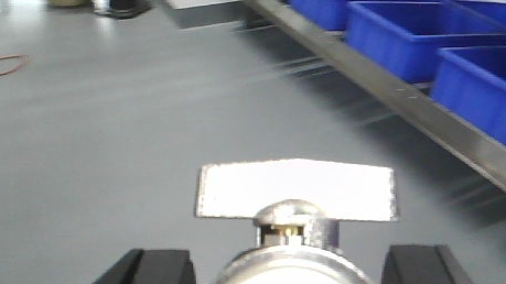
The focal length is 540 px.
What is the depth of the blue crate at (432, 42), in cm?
190.1
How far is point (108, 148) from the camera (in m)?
1.978
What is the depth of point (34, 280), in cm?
143.6
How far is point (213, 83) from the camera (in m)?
2.488
